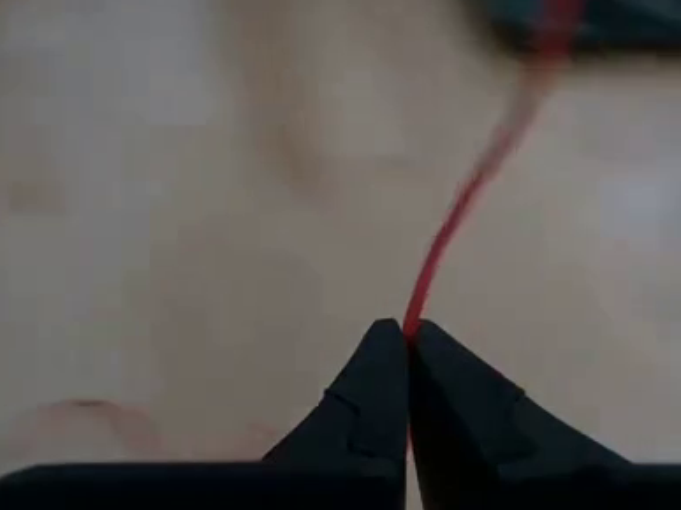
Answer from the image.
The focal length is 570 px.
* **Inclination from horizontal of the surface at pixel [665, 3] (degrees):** 4
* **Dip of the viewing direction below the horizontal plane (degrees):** 58
